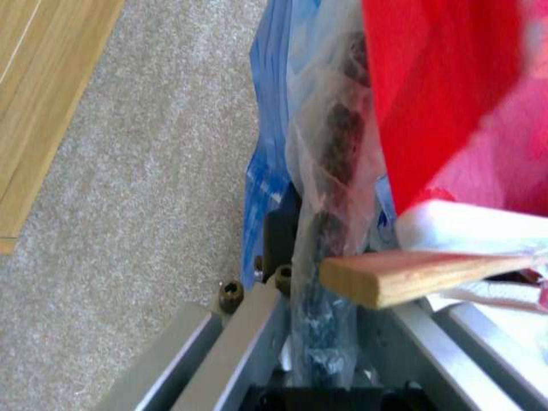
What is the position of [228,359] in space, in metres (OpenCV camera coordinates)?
(-0.012, 0.030, 0.072)

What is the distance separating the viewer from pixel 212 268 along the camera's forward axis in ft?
1.145

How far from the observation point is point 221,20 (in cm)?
37.8

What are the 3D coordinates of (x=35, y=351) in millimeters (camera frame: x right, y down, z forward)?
(-293, 133, 339)

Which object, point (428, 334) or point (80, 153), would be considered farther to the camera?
point (80, 153)

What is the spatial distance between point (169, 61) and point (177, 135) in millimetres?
78

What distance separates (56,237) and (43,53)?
165mm

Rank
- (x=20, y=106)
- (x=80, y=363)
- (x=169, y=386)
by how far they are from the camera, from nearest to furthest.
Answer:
1. (x=169, y=386)
2. (x=20, y=106)
3. (x=80, y=363)

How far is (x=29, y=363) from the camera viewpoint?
13.30 inches

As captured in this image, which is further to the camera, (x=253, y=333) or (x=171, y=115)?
(x=171, y=115)

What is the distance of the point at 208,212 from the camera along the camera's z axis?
355 millimetres

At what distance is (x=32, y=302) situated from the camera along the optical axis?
34.4 centimetres

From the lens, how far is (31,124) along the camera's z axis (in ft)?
1.039

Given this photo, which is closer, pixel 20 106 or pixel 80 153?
pixel 20 106

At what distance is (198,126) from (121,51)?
134 millimetres

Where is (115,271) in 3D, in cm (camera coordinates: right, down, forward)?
(-19.9, 6.0, 34.8)

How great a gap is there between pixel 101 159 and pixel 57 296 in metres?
0.140

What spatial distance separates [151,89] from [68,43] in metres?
0.095

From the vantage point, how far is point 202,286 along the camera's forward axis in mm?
347

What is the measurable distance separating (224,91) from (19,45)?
0.212 metres

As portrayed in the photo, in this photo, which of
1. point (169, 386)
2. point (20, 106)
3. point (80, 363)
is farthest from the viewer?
point (80, 363)

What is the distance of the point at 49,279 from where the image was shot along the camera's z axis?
1.138ft

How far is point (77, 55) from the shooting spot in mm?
342
